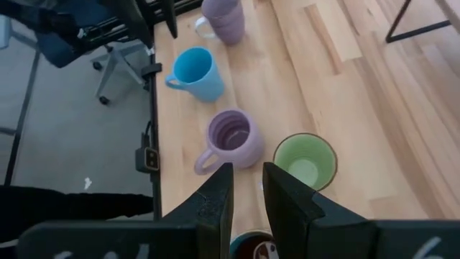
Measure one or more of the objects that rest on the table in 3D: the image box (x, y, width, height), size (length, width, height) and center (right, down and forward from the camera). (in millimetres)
1. blue mug: [165, 47, 59, 55]; [123, 88, 96]; [-79, -102, 510] mm

